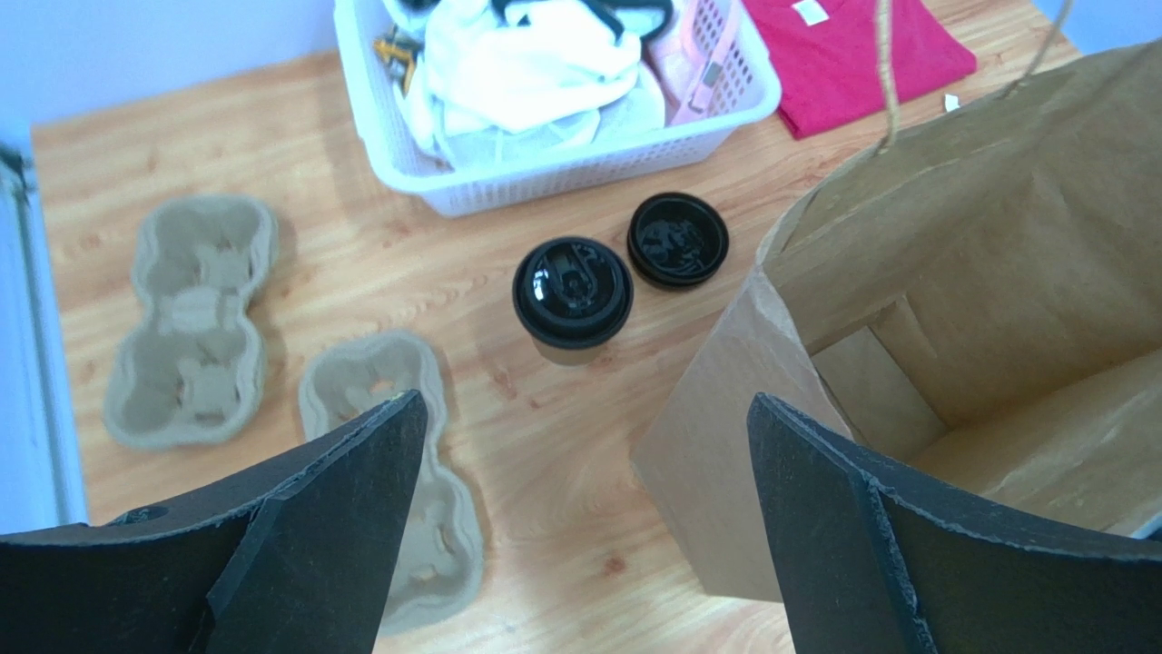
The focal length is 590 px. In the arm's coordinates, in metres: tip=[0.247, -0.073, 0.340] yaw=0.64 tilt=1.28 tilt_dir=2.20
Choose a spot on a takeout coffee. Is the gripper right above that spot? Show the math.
Takeout coffee: at (572, 290)
Where the gripper would land: (563, 527)
Offset right in the picture ~ 0.000 m
Offset up in the picture ~ 0.152 m
Picture right, in the arm's axes = (cos(yaw), sin(yaw)) = (cos(0.64), sin(0.64)) = (0.802, 0.597)
Picture up, in the arm's axes = (-sin(yaw), cos(yaw)) = (-0.597, 0.802)
Move = offset right * picture right + offset up * picture up = 0.000 * (0.802, 0.597) + 0.152 * (-0.597, 0.802) = (-0.091, 0.122) m
New position = tip + move = (0.247, -0.073) + (-0.091, 0.122) = (0.156, 0.049) m
Distance to move = sqrt((-0.091)**2 + 0.122**2) = 0.152 m
Lined up (within 0.02 m)? 0.152 >= 0.02, so no
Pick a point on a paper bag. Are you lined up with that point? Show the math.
Paper bag: at (956, 272)
Where the gripper would land: (563, 527)
Offset right in the picture ~ 0.274 m
Offset up in the picture ~ 0.167 m
Picture right, in the arm's axes = (cos(yaw), sin(yaw)) = (cos(0.64), sin(0.64)) = (0.802, 0.597)
Picture up, in the arm's axes = (-sin(yaw), cos(yaw)) = (-0.597, 0.802)
Move = offset right * picture right + offset up * picture up = 0.274 * (0.802, 0.597) + 0.167 * (-0.597, 0.802) = (0.120, 0.298) m
New position = tip + move = (0.247, -0.073) + (0.120, 0.298) = (0.367, 0.225) m
Distance to move = sqrt(0.120**2 + 0.298**2) = 0.321 m
Lined up (within 0.02 m)? 0.321 >= 0.02, so no
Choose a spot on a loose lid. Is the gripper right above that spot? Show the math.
Loose lid: at (678, 241)
Where the gripper would land: (563, 527)
Offset right in the picture ~ 0.096 m
Offset up in the picture ~ 0.248 m
Picture right, in the arm's axes = (cos(yaw), sin(yaw)) = (cos(0.64), sin(0.64)) = (0.802, 0.597)
Picture up, in the arm's axes = (-sin(yaw), cos(yaw)) = (-0.597, 0.802)
Move = offset right * picture right + offset up * picture up = 0.096 * (0.802, 0.597) + 0.248 * (-0.597, 0.802) = (-0.071, 0.256) m
New position = tip + move = (0.247, -0.073) + (-0.071, 0.256) = (0.176, 0.183) m
Distance to move = sqrt((-0.071)**2 + 0.256**2) = 0.266 m
Lined up (within 0.02 m)? 0.266 >= 0.02, so no
